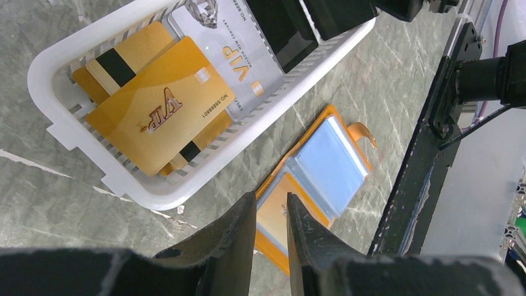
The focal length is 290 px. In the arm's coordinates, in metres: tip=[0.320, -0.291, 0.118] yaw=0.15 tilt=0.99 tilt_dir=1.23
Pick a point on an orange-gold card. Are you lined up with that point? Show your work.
Orange-gold card: at (153, 116)
Spot straight below the gripper: (198, 178)
Error right in the image: about -0.039 m
Error up in the image: about 0.045 m
Image right, in the arm's axes = (cos(yaw), sin(yaw)) = (cos(0.15), sin(0.15)) = (0.989, 0.149)
Image up, in the arm's axes = (-sin(yaw), cos(yaw)) = (-0.149, 0.989)
Move = error right * image right + error up * image up = -0.039 * (0.989, 0.149) + 0.045 * (-0.149, 0.989) = (-0.045, 0.039) m
New position = tip + move = (0.320, -0.291) + (-0.045, 0.039) = (0.275, -0.252) m
Length of the move = sqrt((-0.045)^2 + 0.039^2) = 0.060 m
Lined up (within 0.02 m)? 0.060 >= 0.02, so no
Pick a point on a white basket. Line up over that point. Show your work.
White basket: at (55, 80)
Spot straight below the gripper: (198, 178)
Error right in the image: about -0.089 m
Error up in the image: about 0.060 m
Image right, in the arm's axes = (cos(yaw), sin(yaw)) = (cos(0.15), sin(0.15)) = (0.989, 0.149)
Image up, in the arm's axes = (-sin(yaw), cos(yaw)) = (-0.149, 0.989)
Move = error right * image right + error up * image up = -0.089 * (0.989, 0.149) + 0.060 * (-0.149, 0.989) = (-0.097, 0.046) m
New position = tip + move = (0.320, -0.291) + (-0.097, 0.046) = (0.223, -0.245) m
Length of the move = sqrt((-0.097)^2 + 0.046^2) = 0.107 m
Lined up to begin with (within 0.02 m)? 0.107 >= 0.02, so no
